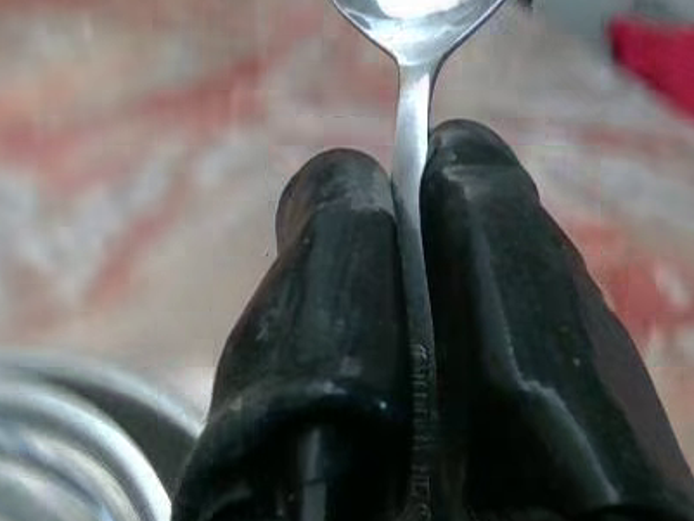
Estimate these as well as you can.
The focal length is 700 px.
How far does the camera sit from the spot at pixel (611, 94)? Roughly is fine. Answer in a sentence. -> The distance between the lens and the spot at pixel (611, 94) is 0.46 metres.
Depth check: which is nearer the camera, the spot at pixel (7, 184) or the spot at pixel (156, 353)? Answer in a sentence. -> Of the spot at pixel (7, 184) and the spot at pixel (156, 353), the shallower in depth is the spot at pixel (156, 353).
Quick one: depth of the spot at pixel (668, 333)? Roughly is fine. Answer in a sentence. -> Measured from the camera, the spot at pixel (668, 333) is 0.29 metres away.
Need the closer of the spot at pixel (96, 390) and the spot at pixel (102, 23) to the camera. Answer in a sentence. -> Looking at the spot at pixel (96, 390) and the spot at pixel (102, 23), the camera sits closer to the spot at pixel (96, 390).
How far apart are the spot at pixel (102, 23) and the spot at pixel (668, 333) in real space, point to point? Roughly is fine. Answer in a sentence. -> The 3D distance between the spot at pixel (102, 23) and the spot at pixel (668, 333) comes to 0.43 metres.
Let me know the depth of the spot at pixel (456, 30). Roughly is fine. Answer in a sentence. -> From where the picture was taken, the spot at pixel (456, 30) is about 0.11 metres away.
